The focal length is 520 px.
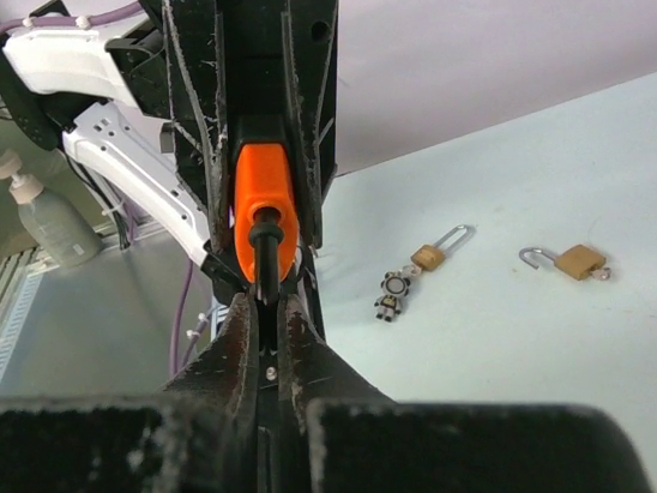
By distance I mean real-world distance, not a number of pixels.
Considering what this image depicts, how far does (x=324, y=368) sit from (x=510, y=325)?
485 mm

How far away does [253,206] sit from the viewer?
15.1 centimetres

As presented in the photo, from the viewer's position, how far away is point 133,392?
608mm

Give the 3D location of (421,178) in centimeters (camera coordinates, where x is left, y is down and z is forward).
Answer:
(-12.7, -9.6, 74.0)

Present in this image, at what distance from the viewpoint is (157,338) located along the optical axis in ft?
2.178

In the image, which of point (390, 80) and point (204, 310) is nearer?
point (204, 310)

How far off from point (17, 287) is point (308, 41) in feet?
2.828

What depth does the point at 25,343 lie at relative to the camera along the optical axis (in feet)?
2.414

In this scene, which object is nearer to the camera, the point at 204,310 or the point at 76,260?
the point at 204,310

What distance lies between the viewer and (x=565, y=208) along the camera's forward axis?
0.625 metres

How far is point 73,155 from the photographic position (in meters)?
0.518

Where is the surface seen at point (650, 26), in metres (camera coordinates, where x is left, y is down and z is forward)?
(-0.455, -0.312, 0.780)

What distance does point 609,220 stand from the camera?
59.4cm

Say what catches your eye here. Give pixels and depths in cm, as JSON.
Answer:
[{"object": "brass padlock", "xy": [429, 254], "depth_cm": 61.8}, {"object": "small figure keychain", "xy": [392, 294], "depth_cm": 58.8}]

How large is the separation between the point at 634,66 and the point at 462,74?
0.857 ft

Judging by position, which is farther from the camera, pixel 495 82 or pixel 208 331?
pixel 495 82

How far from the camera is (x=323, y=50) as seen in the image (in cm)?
19.4

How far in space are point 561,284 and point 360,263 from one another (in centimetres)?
22.4
